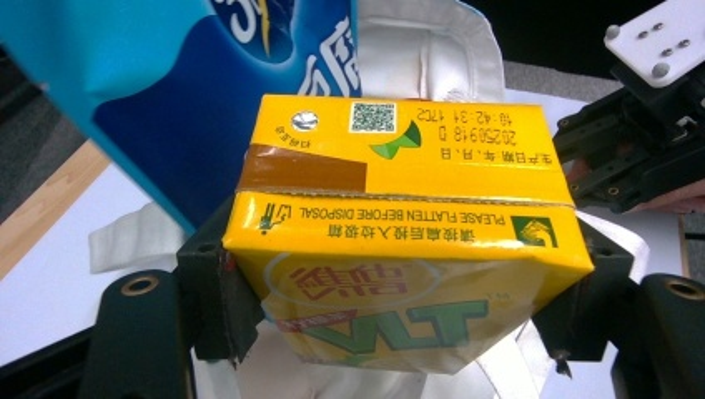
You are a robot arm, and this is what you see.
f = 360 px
### How far does the camera sit from the yellow drink carton at pixel (399, 240)? Use a full sentence.
Judging by eye, the yellow drink carton at pixel (399, 240) is 69 mm from the camera.

### Which sits closer to the camera, the spot at pixel (496, 54) or the spot at pixel (338, 306), in this frame? Use a full sentence.
Of the spot at pixel (338, 306) and the spot at pixel (496, 54), the one nearer the lens is the spot at pixel (338, 306).

### The yellow drink carton at pixel (399, 240) is how far from the spot at pixel (426, 107)? Use a full sentence.
The distance separating the spot at pixel (426, 107) and the yellow drink carton at pixel (399, 240) is roughly 35 mm.

### What's the camera depth reading for the spot at pixel (426, 107)? Use a full sentence.
The spot at pixel (426, 107) appears at a camera distance of 85 mm.

### By what amount is the spot at pixel (57, 155) deeper than the spot at pixel (310, 280)? Use a full sentence.
From the viewpoint, the spot at pixel (57, 155) is farther than the spot at pixel (310, 280) by approximately 1196 mm.

### Is the spot at pixel (238, 155) farther from the camera than the spot at pixel (205, 316), or is it the other way around? Use a full sentence.
Of the two, the spot at pixel (238, 155) and the spot at pixel (205, 316), the farther is the spot at pixel (238, 155).

